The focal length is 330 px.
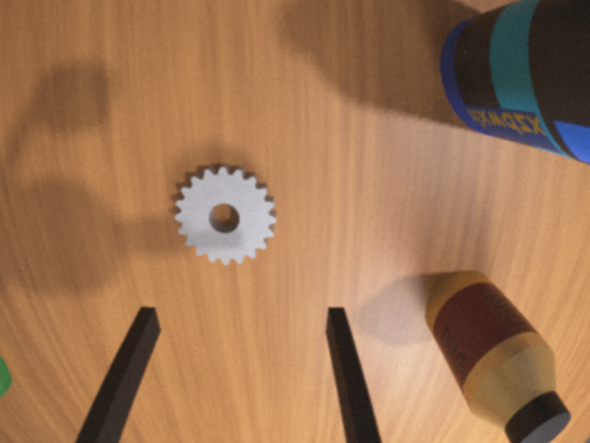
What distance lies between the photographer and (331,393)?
21.0 centimetres

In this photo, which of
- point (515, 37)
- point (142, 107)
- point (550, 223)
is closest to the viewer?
point (515, 37)

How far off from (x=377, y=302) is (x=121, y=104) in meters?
0.18

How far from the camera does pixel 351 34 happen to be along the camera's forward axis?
0.443 feet

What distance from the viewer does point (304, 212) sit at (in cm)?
16.4

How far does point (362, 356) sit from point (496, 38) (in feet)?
0.63

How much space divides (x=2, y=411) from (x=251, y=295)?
1.311 ft

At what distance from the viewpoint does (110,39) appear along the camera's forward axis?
130mm

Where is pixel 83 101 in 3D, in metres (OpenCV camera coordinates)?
(-0.109, -0.066, 0.139)

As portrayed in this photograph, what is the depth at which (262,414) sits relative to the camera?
218 mm

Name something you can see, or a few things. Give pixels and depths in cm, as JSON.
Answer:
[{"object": "bottle", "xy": [498, 360], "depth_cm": 11.5}, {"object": "gear", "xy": [216, 232], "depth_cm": 15.5}]

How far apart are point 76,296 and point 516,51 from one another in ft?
0.86

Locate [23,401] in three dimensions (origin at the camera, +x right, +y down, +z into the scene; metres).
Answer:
(-0.295, 0.192, 0.228)

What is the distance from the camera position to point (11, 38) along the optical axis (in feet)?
0.40

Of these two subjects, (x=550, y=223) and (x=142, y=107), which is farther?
(x=550, y=223)

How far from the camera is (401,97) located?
0.477 feet

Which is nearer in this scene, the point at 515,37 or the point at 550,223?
the point at 515,37

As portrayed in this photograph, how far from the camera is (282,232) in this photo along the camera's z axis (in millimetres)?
168
